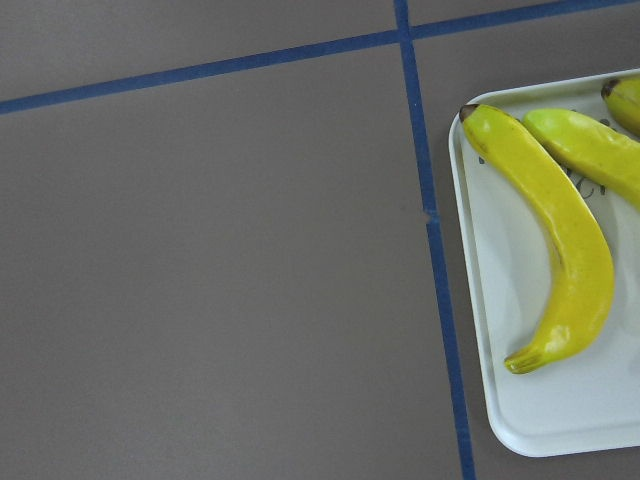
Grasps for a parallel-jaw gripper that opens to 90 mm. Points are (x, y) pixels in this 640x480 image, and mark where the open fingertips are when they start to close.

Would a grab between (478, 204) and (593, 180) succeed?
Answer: Yes

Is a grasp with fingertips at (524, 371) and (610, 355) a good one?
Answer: No

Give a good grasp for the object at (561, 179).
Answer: [[519, 236], [601, 220]]

